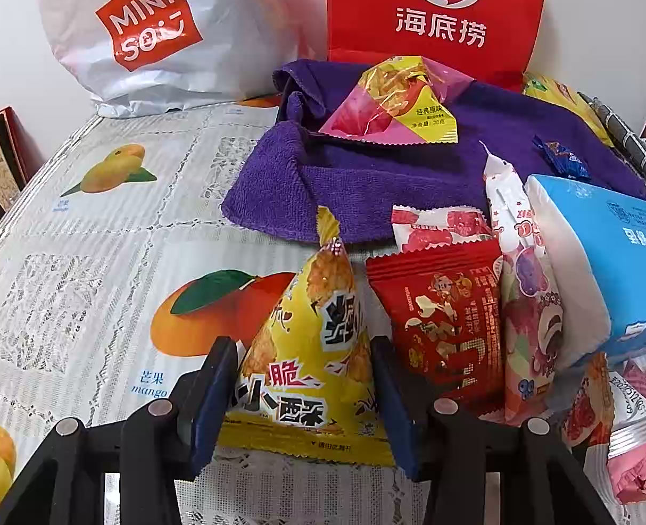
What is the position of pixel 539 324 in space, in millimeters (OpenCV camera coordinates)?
(80, 23, 100)

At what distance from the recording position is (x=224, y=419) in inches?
3.79

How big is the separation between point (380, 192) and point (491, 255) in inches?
2.32

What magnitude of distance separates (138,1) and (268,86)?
0.161 m

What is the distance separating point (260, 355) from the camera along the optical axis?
93 mm

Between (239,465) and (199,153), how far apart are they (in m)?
0.210

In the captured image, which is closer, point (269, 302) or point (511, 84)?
point (269, 302)

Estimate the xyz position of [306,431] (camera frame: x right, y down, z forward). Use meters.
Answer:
(-0.005, 0.053, 0.093)

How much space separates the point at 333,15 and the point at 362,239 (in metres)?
0.249

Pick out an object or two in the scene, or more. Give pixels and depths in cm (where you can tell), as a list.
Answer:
- red snack packet [440,318]: 10.6 cm
- purple towel [387,180]: 14.9 cm
- white plastic bag [148,9]: 19.4 cm
- fruit-print tablecloth [84,275]: 14.9 cm
- blue tissue pack [627,259]
- pink-yellow snack [398,110]: 19.1 cm

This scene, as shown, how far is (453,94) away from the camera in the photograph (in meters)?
0.198

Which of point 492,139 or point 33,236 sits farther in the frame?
point 492,139

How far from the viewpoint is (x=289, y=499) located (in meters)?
0.093

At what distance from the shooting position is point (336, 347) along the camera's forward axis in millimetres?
88

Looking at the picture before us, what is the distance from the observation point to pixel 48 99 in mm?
359

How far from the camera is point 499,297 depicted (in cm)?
11.0

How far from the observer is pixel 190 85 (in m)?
0.266

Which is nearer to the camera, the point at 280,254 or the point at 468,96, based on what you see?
the point at 280,254
